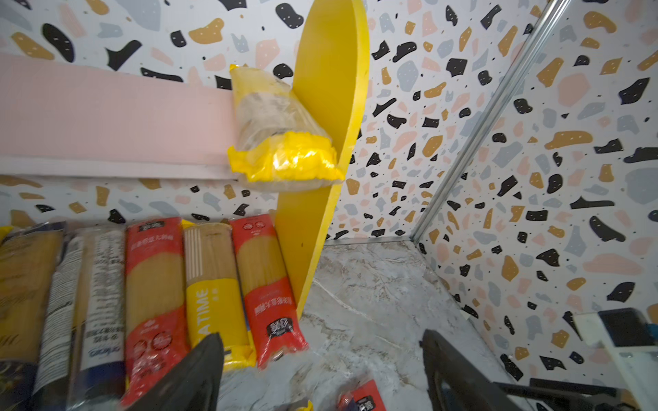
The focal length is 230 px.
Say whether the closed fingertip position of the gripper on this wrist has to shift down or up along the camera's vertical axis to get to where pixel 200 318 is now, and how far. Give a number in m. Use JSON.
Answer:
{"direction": "down", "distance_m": 0.083}

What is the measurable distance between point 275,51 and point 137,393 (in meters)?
0.507

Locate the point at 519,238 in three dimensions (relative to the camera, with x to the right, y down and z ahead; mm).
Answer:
(505, 57, 597)

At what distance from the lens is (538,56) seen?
0.541 m

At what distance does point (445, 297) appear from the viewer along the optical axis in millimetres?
699

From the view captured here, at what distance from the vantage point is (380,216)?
80.0cm

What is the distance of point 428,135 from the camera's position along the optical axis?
2.088 ft

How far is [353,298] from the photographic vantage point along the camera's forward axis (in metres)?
0.620

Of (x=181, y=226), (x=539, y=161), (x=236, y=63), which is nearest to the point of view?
(x=236, y=63)

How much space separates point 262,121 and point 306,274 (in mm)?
210

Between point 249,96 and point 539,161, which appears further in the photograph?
point 539,161

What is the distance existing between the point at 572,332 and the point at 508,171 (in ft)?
1.215

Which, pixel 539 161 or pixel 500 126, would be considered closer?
pixel 539 161

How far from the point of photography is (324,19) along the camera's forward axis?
0.237 meters

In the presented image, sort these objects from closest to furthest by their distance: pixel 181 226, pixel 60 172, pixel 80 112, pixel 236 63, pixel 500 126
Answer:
pixel 60 172, pixel 80 112, pixel 236 63, pixel 181 226, pixel 500 126

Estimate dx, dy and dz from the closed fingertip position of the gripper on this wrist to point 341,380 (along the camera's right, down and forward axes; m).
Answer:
(0.035, 0.264, 0.376)

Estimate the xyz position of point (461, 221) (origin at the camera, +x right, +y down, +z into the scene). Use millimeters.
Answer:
(441, 19, 744)

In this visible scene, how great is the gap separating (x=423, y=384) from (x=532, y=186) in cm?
51.1

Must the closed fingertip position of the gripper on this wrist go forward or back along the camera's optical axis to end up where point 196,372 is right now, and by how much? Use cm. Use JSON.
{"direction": "back", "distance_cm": 2.1}

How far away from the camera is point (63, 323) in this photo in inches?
11.07

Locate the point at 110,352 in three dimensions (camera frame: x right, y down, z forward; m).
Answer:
(-0.257, 0.154, 0.275)

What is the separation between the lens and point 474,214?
2.311 ft

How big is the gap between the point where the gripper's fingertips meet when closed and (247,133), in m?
0.154

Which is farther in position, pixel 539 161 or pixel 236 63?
pixel 539 161

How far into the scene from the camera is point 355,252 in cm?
75.0

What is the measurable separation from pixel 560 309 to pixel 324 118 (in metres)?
0.674

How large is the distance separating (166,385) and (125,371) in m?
0.306
